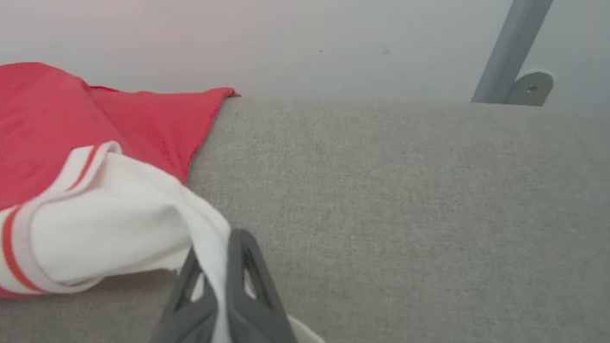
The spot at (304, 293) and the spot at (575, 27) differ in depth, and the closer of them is the spot at (304, 293).
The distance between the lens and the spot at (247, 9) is 39 cm.
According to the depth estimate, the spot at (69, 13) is 37 cm from the camera.
